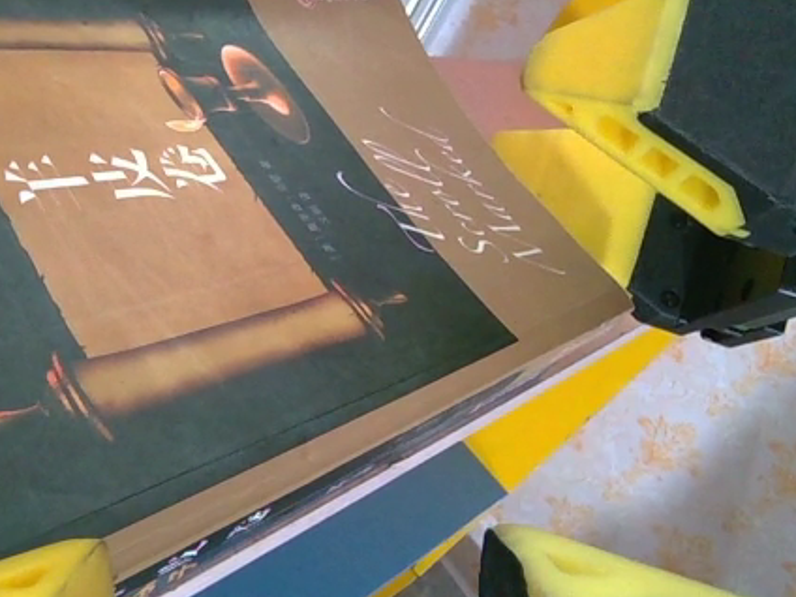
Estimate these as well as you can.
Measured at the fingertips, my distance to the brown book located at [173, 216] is 8.2 cm.
